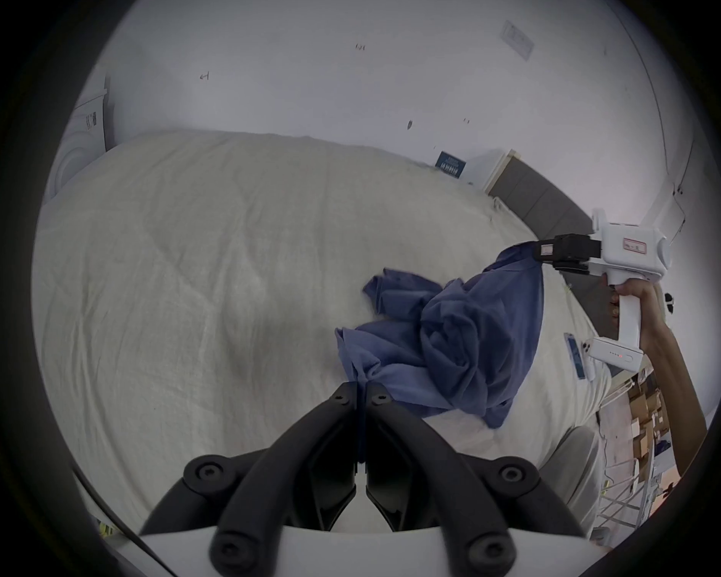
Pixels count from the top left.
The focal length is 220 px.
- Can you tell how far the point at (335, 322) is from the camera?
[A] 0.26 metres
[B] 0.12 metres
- A
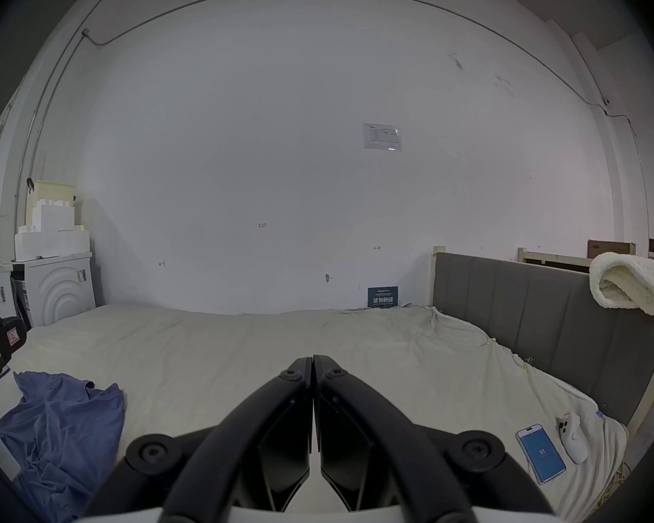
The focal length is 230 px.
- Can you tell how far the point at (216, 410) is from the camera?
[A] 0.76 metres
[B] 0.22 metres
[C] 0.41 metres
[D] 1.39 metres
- C
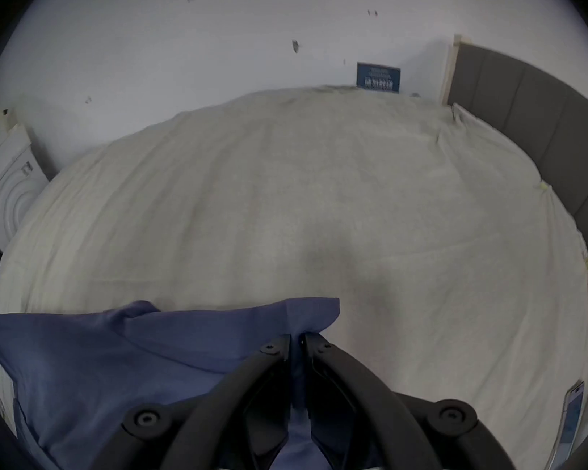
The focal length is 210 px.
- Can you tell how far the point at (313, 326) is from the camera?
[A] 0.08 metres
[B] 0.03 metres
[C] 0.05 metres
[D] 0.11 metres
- D
